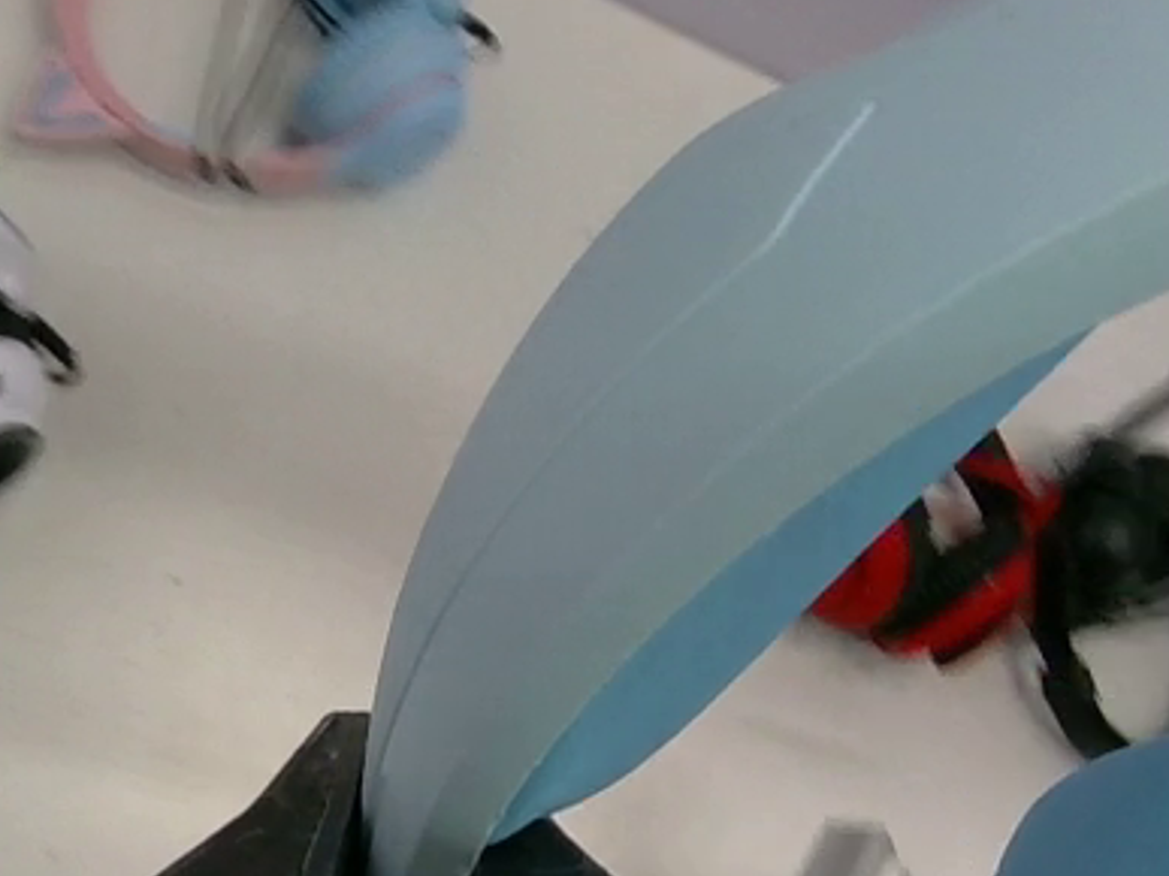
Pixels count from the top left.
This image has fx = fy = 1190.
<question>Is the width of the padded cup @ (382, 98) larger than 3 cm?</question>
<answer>Yes</answer>
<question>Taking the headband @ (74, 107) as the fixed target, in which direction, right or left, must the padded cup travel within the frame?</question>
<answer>Left</answer>
